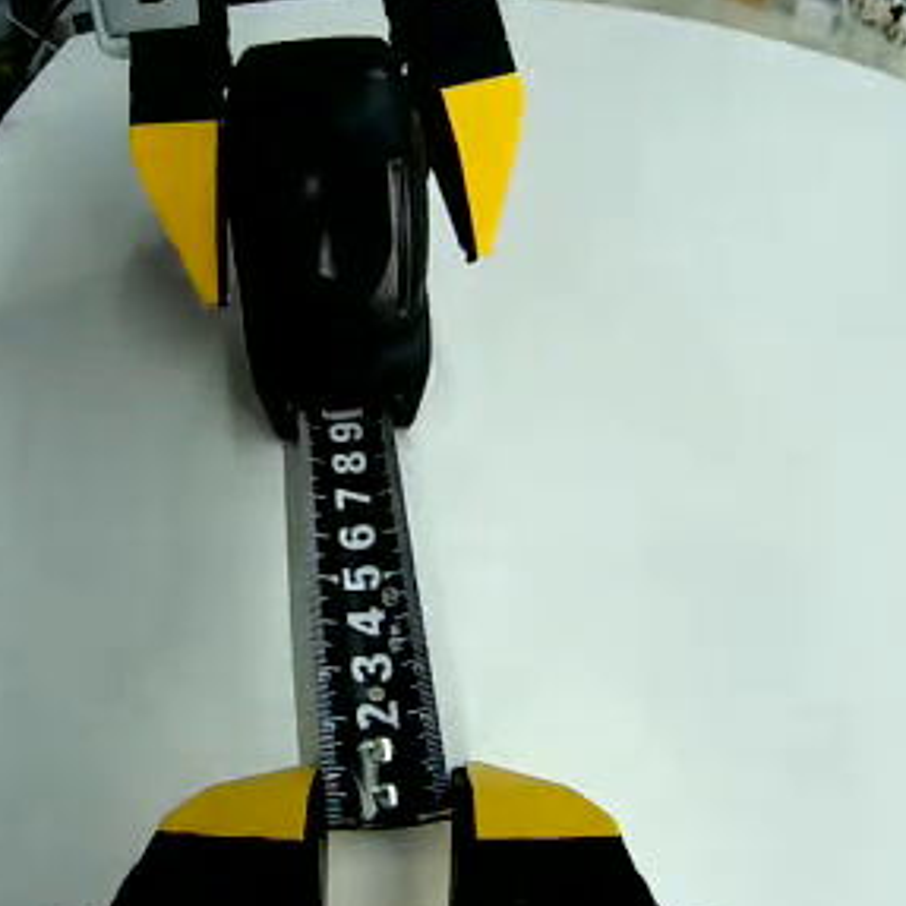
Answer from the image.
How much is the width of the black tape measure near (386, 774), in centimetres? 2.2 cm
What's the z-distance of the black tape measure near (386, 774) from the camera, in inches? 4.5 in
